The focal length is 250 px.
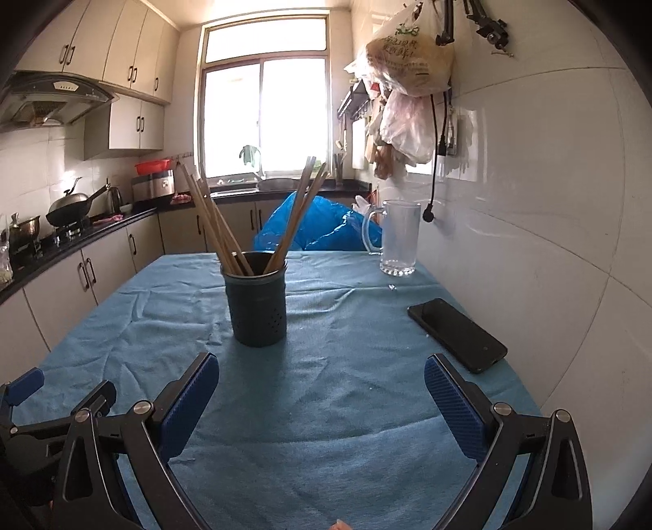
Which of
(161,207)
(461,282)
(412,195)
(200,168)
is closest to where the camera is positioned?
(461,282)

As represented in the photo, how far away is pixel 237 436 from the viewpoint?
0.187 metres

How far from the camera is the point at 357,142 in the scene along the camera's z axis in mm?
1539

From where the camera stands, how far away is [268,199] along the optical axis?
4.774ft

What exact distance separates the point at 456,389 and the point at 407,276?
0.450 metres

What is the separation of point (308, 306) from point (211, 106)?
224.9 cm

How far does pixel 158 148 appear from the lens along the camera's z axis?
159.6cm

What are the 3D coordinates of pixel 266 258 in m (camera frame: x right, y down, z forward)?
(-0.073, -0.031, 0.326)

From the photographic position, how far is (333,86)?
1586mm

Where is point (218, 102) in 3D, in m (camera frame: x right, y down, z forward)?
(-0.907, -1.580, 1.649)

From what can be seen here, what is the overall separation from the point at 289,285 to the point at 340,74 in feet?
6.683

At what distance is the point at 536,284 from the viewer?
315 millimetres

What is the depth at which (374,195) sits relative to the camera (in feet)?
4.431

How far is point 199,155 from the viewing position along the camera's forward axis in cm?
180.1

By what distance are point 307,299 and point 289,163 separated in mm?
1865

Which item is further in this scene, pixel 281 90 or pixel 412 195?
pixel 281 90

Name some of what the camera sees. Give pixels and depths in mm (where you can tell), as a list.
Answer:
- black phone (456, 334): 311 mm
- clear glass mug (399, 241)
- chopsticks (212, 220): 282 mm
- holder (256, 301): 277 mm
- blue plastic bag (321, 224): 891 mm

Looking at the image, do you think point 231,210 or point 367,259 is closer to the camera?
point 367,259
